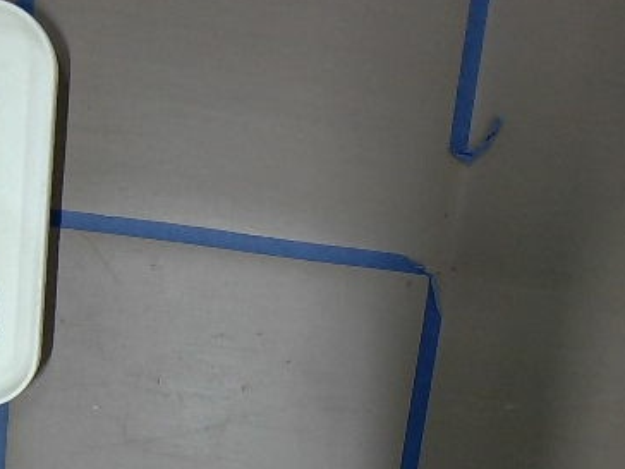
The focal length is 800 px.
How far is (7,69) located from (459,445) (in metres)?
0.33

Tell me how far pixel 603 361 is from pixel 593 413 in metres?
0.03

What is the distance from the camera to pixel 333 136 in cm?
44.2

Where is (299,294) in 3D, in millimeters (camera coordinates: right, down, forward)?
(-7, 34, 451)

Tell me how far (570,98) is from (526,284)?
10.4 cm

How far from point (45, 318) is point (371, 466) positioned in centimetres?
20.6

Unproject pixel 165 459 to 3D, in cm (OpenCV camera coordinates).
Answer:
(-8.6, 13.2, 46.6)

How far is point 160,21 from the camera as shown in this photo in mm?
443

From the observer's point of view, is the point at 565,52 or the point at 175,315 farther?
the point at 175,315

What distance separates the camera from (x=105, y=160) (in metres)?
0.45

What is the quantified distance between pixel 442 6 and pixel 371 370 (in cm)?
20.4

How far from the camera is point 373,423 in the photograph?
1.492 ft

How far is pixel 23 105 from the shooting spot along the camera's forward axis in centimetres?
45.1

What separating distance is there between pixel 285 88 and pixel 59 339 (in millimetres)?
192

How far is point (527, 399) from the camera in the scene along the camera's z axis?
1.466ft

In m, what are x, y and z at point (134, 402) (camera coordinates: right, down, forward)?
(-0.103, 0.098, 0.464)

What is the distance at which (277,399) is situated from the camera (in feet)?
1.50

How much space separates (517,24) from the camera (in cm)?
42.9

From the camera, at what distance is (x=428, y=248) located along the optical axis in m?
0.44
